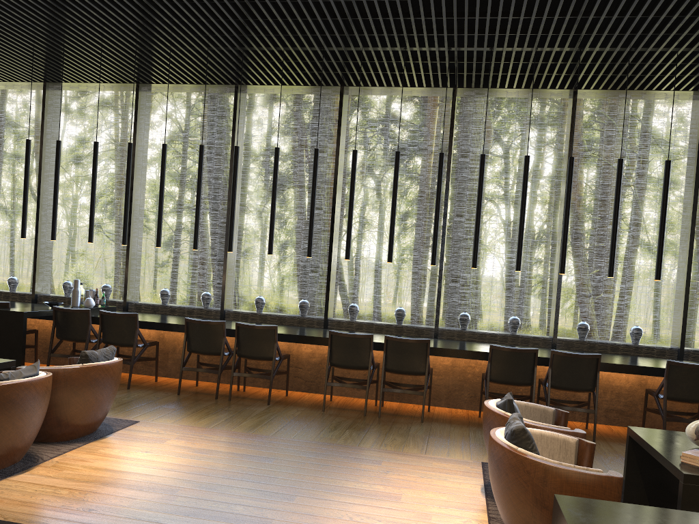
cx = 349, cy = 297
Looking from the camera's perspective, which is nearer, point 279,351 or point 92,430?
point 92,430

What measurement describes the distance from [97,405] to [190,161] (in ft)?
16.0

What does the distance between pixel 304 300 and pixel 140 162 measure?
10.5 feet

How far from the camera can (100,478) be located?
381 centimetres

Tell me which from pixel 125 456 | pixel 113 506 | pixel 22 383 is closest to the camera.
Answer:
pixel 113 506

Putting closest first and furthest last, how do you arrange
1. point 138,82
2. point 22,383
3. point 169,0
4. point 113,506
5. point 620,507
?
point 620,507, point 113,506, point 22,383, point 169,0, point 138,82

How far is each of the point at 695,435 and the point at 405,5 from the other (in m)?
4.80

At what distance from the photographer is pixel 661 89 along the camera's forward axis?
7377mm

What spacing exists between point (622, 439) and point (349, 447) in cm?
284

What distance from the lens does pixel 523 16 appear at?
565cm

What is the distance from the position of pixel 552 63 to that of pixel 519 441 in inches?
231

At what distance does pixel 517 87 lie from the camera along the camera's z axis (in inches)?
303

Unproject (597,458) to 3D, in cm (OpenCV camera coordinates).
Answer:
(210, 136, 512)

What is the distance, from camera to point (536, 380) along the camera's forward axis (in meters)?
6.59

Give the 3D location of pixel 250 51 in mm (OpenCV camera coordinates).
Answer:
(-1153, -2880, 7064)

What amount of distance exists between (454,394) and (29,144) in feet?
20.1

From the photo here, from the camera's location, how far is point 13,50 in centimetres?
768

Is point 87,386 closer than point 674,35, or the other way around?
point 87,386

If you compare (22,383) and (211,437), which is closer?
(22,383)

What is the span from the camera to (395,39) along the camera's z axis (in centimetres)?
702

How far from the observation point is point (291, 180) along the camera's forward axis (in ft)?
27.4

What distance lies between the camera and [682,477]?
9.92ft

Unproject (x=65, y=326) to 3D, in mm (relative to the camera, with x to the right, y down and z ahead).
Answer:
(-3180, 322, 6776)
